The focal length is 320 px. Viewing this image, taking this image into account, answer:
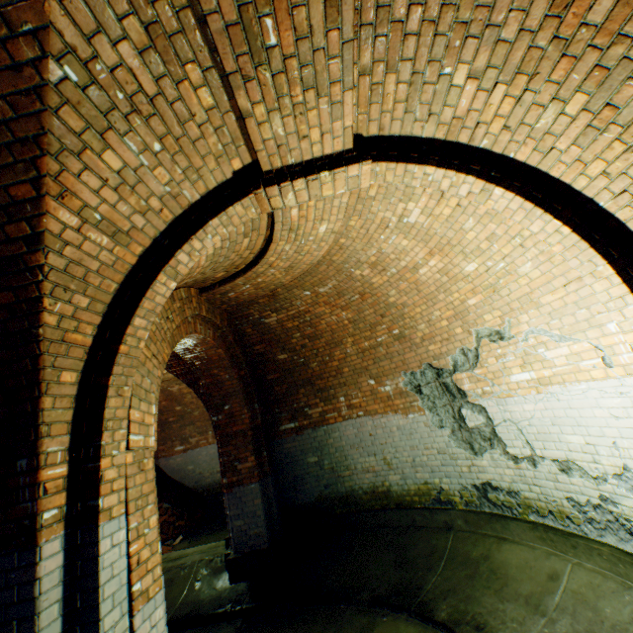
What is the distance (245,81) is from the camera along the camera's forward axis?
2010mm

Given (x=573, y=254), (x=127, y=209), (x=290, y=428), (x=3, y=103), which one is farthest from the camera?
(x=290, y=428)

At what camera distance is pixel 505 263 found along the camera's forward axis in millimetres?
3482

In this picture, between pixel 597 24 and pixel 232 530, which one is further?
pixel 232 530

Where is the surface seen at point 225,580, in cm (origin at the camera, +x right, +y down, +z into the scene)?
(-163, 468, 562)

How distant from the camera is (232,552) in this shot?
19.1 ft

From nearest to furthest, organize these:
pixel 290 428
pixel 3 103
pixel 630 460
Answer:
pixel 3 103
pixel 630 460
pixel 290 428

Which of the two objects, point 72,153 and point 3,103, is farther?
point 72,153

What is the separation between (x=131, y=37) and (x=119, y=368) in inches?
86.0

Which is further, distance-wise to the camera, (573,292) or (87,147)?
(573,292)

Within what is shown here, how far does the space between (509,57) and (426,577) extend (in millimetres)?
5788

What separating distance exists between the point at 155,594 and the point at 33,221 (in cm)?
291

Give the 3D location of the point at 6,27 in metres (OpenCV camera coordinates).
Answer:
(-1.42, -1.32, 1.45)

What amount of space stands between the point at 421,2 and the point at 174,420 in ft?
42.8

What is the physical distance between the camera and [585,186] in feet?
7.70

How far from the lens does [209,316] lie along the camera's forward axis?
202 inches

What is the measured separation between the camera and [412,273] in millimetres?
4641

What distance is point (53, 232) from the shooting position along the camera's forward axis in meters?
2.00

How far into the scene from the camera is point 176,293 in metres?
4.12

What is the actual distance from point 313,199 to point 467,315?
279cm

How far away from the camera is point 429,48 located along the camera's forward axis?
204 cm

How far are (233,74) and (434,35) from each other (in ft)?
4.17

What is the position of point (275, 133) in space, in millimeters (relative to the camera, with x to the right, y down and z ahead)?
(-314, -1403, 2420)
